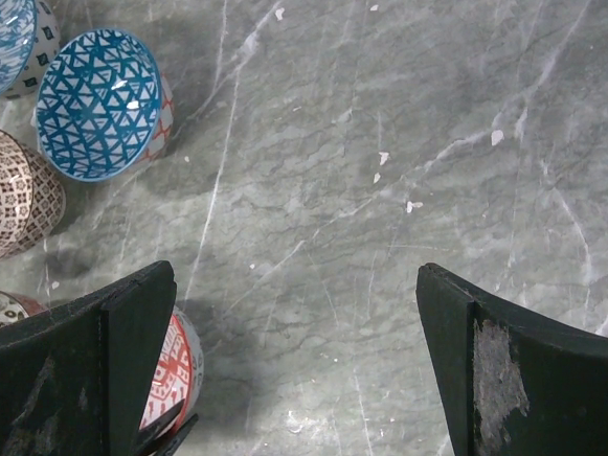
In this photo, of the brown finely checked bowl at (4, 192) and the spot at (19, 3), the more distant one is the spot at (19, 3).
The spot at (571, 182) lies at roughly 26 centimeters from the camera.
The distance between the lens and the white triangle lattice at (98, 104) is 35 centimeters.
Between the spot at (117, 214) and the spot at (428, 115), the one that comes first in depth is the spot at (428, 115).
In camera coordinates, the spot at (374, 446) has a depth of 29 centimeters.
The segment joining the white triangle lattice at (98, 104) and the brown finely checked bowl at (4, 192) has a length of 10 centimeters.
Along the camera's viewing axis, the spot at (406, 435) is 29 centimeters out.
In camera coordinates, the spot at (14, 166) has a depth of 32 centimeters.
